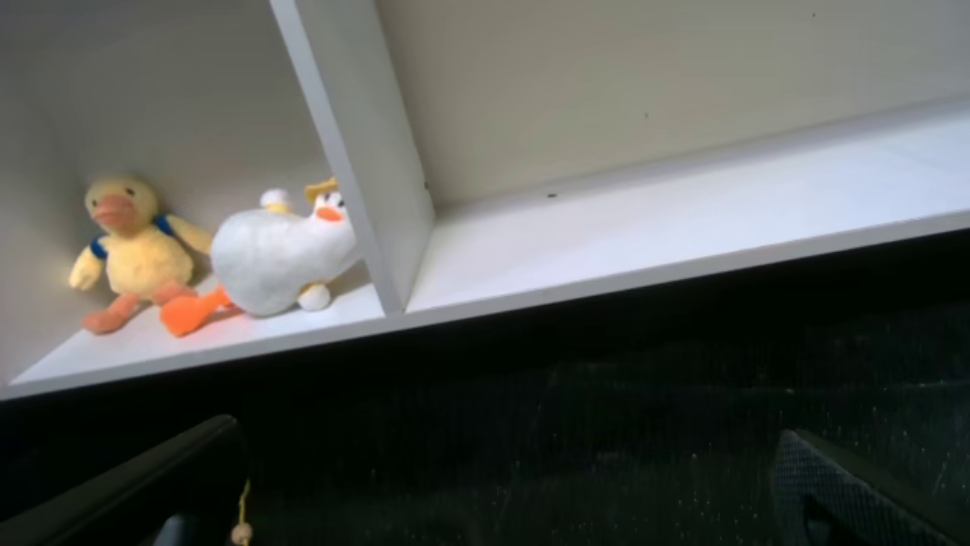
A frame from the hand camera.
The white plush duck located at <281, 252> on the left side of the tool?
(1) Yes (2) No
1

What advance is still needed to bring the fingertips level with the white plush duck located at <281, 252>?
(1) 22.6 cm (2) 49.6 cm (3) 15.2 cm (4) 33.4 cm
1

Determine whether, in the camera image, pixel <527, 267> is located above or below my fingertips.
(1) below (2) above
2

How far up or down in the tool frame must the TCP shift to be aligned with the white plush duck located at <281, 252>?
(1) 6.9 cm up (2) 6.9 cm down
2

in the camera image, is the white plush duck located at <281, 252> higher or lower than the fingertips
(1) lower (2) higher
2

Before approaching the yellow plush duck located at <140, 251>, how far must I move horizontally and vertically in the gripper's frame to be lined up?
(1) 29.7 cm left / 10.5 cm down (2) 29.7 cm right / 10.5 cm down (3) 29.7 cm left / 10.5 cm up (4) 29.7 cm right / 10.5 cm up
1

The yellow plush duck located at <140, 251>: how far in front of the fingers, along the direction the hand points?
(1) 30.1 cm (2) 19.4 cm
1

